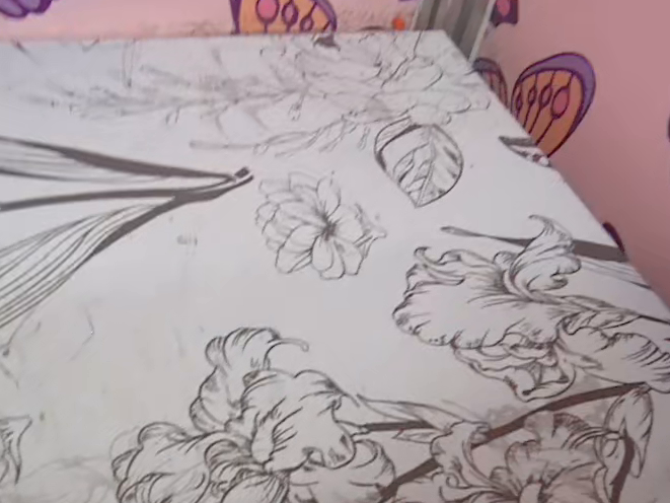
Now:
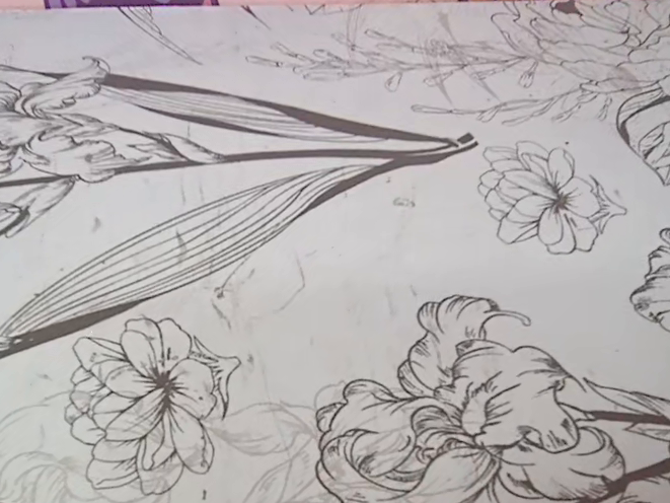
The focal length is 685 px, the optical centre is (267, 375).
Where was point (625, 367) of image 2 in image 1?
[391, 379]
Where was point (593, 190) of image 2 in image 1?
[357, 216]
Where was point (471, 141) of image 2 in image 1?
[247, 175]
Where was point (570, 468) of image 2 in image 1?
[348, 480]
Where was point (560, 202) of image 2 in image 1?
[329, 229]
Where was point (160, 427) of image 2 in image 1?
out of view
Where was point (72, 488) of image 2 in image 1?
out of view
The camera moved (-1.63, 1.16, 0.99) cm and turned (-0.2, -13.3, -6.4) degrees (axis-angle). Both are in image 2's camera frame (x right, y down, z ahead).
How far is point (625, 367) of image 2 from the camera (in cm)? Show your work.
Match in image 1: (391, 379)
Lens distortion: small
Corrected for the turn = (391, 379) rotated by (0.2, 13.3, 6.4) degrees = (564, 401)
Parallax in x = 564 − 625 = -61 px
Pixels from centre = 564 − 267 = 297 px
Depth = (focal length × move right − pixels from centre × move ahead) ÷ parallax = (685 × (-1.63) − 297 × 0.99) ÷ (-61) = (-1116.55 − 294.03) ÷ (-61) = -1410.58 ÷ (-61) = 23.1 cm
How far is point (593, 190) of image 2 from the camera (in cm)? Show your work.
Match in image 1: (357, 216)
Lens distortion: small, but non-square pixels can throw off triangulation
Depth ≈ 28.4 cm
